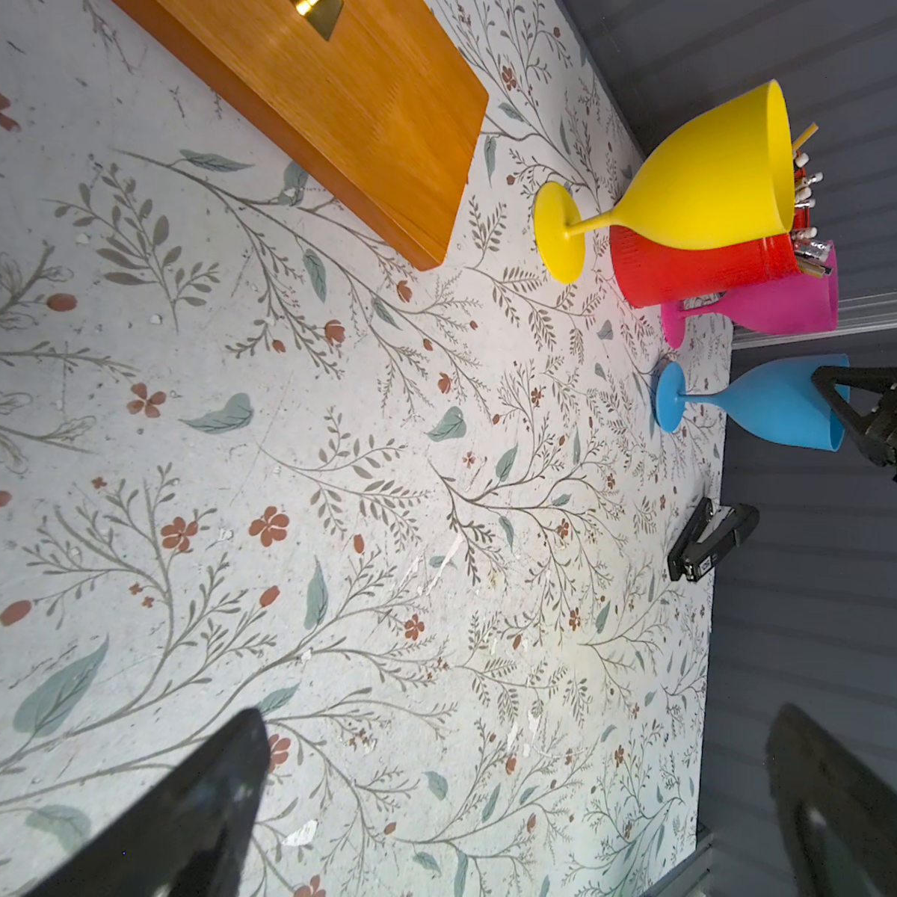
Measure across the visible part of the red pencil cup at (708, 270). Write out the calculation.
Actual span ≈ 15.5 cm
Edges: (613, 266), (790, 274)
Apparent span = sqrt((790 - 613)^2 + (274 - 266)^2) = 177 px
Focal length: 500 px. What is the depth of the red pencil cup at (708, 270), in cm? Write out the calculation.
Depth = focal length * actual span / apparent span = 500 * 15.5 / 177 = 43.8 cm
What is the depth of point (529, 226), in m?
0.39
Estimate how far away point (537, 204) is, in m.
0.39
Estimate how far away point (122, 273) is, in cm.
18.6
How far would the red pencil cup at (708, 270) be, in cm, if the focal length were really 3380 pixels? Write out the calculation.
Depth = focal length * actual span / apparent span = 3380 * 15.5 / 177 = 296.0 cm
